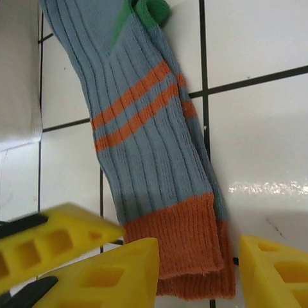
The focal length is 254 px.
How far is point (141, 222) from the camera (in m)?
0.171
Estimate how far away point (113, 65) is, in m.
0.200
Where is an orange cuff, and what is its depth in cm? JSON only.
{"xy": [186, 247], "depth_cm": 14.8}
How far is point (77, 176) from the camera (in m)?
0.225
